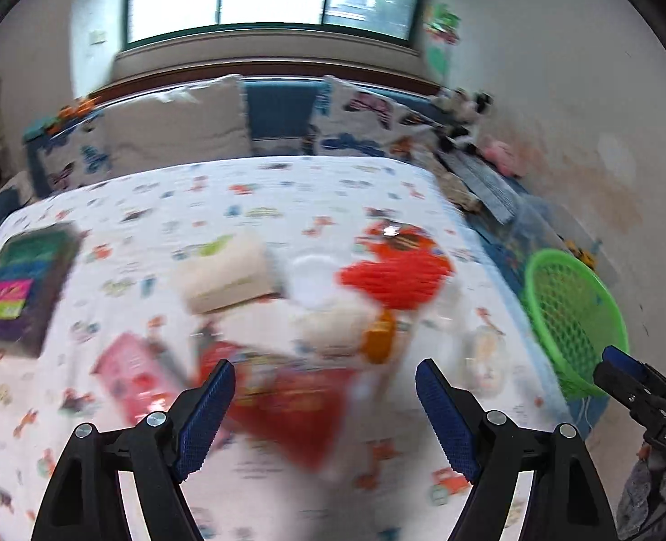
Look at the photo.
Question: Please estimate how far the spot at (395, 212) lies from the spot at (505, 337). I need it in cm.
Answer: ~24.4 centimeters

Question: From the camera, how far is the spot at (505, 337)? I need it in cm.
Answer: ~28.6 centimeters

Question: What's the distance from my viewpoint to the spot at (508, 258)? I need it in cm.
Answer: ~87.3 centimeters

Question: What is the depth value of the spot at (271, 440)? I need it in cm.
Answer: ~14.0 centimeters

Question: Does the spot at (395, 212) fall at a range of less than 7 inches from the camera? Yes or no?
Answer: No

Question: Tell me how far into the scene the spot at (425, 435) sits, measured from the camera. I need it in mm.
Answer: ~201 millimeters

